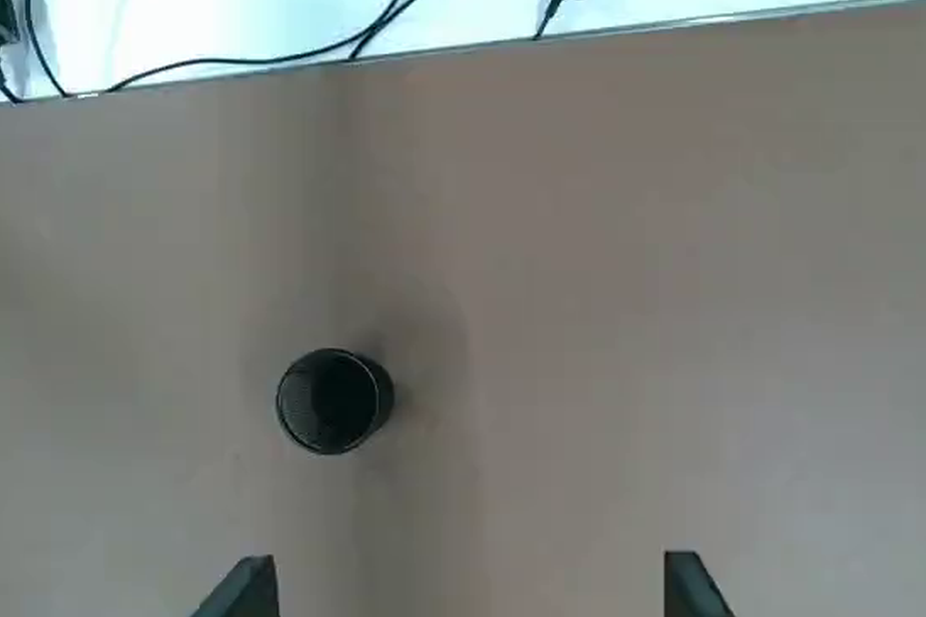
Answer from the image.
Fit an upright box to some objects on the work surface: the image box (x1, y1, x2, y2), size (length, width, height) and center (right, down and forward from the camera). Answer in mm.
1. black cup: [275, 348, 395, 455], [97, 87, 81], [-114, 83, 619] mm

